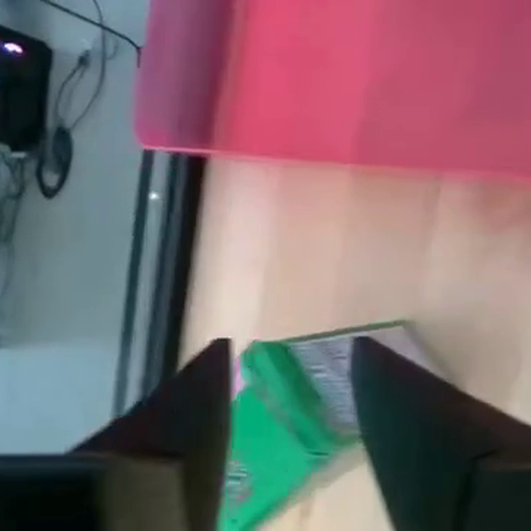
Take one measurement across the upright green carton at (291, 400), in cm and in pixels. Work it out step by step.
Real span ≈ 4.0 cm
Endpoints: (248, 348), (337, 456)
Span in the image = √((337 - 248)² + (456 - 348)²) = 140 px
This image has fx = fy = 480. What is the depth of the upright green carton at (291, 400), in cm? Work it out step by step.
Distance = focal length · real span / span in the image = 480 · 4.0 / 140 = 13.7 cm
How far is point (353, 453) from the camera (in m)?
0.146
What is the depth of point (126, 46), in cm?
172.2
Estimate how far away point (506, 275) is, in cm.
20.6
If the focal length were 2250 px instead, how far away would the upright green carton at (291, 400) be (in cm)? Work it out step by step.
Distance = focal length · real span / span in the image = 2250 · 4.0 / 140 = 64.3 cm
